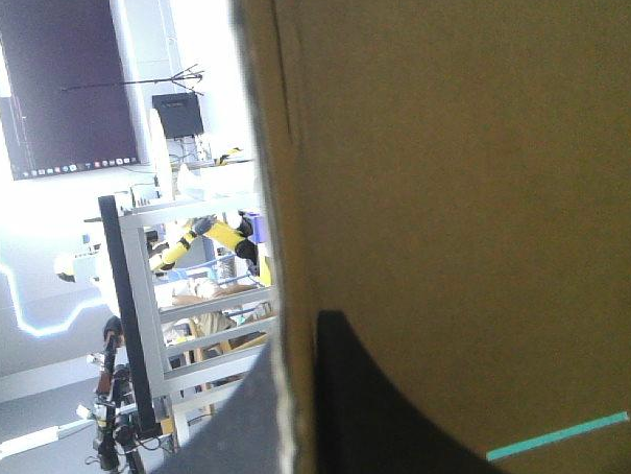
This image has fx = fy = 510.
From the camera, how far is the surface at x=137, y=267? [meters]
1.72
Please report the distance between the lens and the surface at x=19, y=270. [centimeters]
484
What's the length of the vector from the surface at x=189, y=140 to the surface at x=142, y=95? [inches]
24
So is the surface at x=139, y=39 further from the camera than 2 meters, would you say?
yes
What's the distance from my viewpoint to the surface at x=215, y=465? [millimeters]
65
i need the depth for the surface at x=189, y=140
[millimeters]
5182
